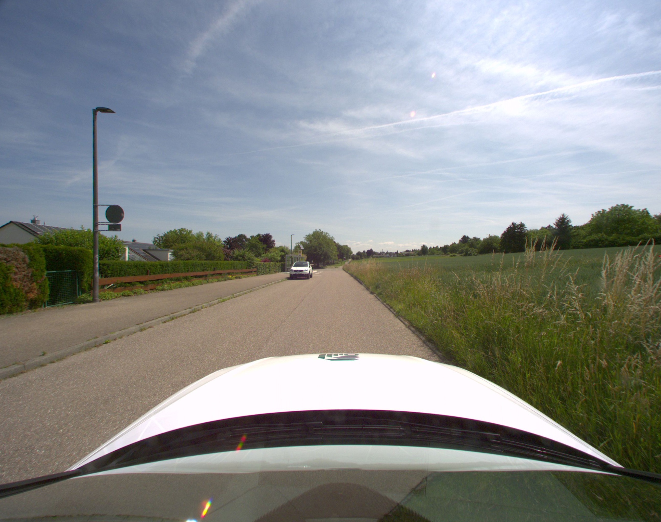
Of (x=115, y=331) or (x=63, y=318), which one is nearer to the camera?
(x=115, y=331)

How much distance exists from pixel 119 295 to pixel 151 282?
180cm

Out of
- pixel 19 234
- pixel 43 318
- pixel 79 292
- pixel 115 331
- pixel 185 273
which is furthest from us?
pixel 19 234

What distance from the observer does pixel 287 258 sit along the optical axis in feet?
137

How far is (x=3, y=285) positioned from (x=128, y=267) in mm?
3776

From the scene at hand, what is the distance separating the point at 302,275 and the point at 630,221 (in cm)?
9870

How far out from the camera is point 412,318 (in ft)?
18.6

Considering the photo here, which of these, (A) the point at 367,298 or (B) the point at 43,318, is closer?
(B) the point at 43,318

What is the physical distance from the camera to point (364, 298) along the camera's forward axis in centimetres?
997

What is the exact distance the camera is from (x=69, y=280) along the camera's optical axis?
771 centimetres

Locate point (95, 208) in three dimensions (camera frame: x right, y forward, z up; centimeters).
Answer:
(-766, 791, 163)

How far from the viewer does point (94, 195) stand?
795cm

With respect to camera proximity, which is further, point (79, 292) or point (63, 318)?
point (79, 292)

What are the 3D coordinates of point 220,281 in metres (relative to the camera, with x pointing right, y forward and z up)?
(-7.66, 16.46, -1.45)

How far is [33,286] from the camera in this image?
655 cm

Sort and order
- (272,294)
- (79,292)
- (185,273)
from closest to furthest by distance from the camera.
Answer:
(79,292) → (272,294) → (185,273)

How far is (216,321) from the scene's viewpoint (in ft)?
21.0

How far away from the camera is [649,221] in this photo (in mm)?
65689

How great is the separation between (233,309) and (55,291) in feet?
17.3

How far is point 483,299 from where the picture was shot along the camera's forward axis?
128 inches

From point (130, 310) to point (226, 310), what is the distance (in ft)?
8.31

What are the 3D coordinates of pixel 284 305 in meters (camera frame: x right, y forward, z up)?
(-1.76, 8.55, -1.58)

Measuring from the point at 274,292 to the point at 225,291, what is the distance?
2.28 metres
